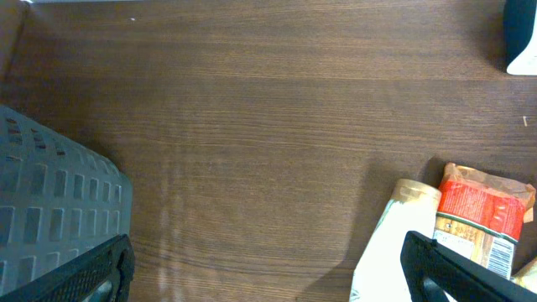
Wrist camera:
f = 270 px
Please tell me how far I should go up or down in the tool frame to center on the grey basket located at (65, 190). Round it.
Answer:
7 centimetres down.
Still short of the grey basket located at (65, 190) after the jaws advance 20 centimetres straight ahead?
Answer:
no
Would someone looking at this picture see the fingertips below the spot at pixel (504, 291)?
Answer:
No.
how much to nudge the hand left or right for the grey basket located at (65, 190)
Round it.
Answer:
19 centimetres left.
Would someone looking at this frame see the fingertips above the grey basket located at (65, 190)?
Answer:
No.
